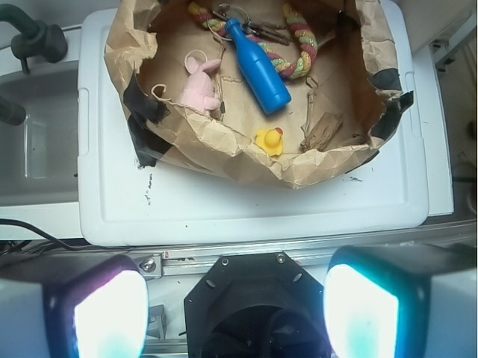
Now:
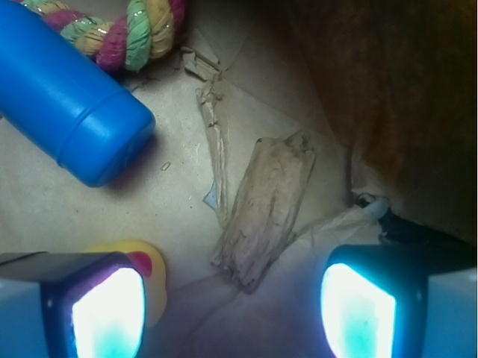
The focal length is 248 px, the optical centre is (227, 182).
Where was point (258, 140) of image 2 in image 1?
[325, 112]
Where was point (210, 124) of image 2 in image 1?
[310, 102]
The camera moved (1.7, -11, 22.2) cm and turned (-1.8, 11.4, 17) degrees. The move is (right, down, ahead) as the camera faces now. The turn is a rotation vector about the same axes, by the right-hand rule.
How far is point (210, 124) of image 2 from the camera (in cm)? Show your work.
In image 1: (310, 102)
Lens distortion: small
Without the rotation = (310, 102) rotated by (1.8, -11.4, -17) degrees = (232, 83)
Disparity in y = 83 − 124 = -41 px
Pixels from centre = 83 − 182 = -99 px
Depth = (focal length × move down − pixels from centre × move ahead) / disparity = (248 × (-11) − (-99) × 22.2) / (-41) = (-2728 − (-2197.8)) / (-41) = -530.2 / (-41) = 12.9 cm
